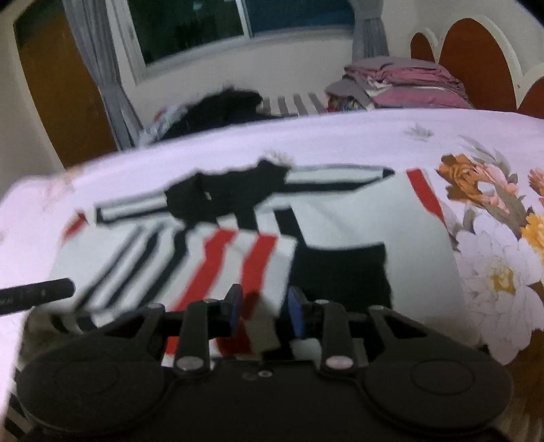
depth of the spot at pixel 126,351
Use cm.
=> 5.6 cm
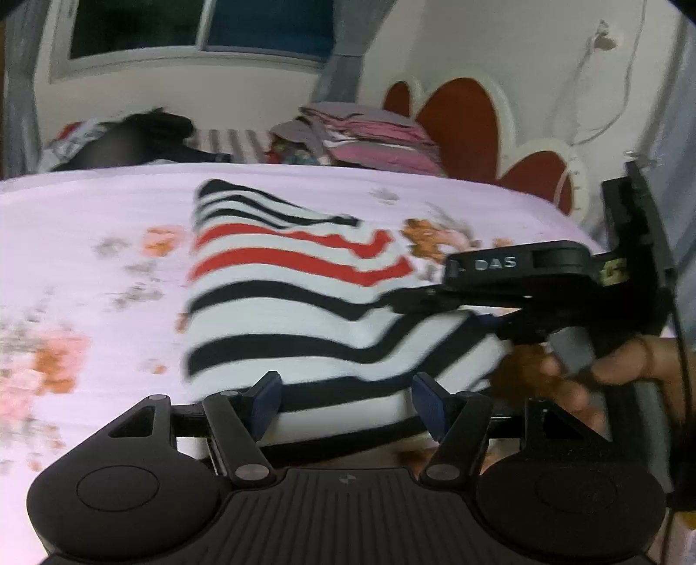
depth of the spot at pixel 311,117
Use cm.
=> 114.6 cm
